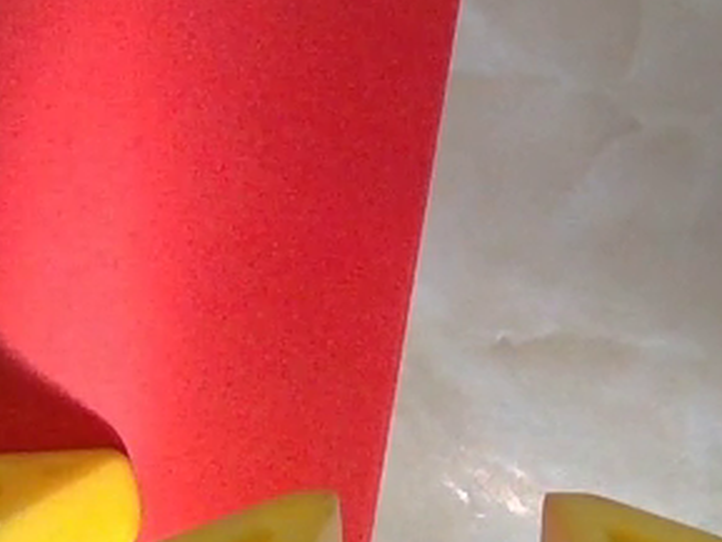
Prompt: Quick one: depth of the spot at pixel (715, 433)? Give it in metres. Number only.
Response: 0.125

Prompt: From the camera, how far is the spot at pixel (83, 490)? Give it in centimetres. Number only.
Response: 16.0

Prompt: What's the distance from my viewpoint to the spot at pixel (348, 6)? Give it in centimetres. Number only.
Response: 14.1

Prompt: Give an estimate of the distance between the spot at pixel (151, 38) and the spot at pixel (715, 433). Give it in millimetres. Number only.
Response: 96

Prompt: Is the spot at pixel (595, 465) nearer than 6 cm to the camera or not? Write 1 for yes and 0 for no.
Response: 0

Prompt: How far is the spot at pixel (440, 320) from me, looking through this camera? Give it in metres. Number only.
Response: 0.148

